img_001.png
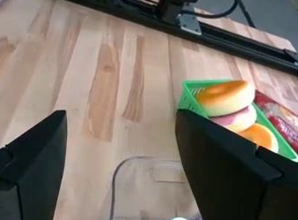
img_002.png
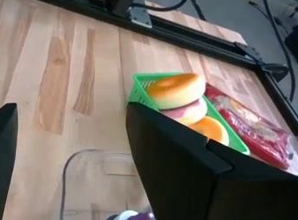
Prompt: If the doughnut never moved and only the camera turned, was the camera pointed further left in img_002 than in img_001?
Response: no

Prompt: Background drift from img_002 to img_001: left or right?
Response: right

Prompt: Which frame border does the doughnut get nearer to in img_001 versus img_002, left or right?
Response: right

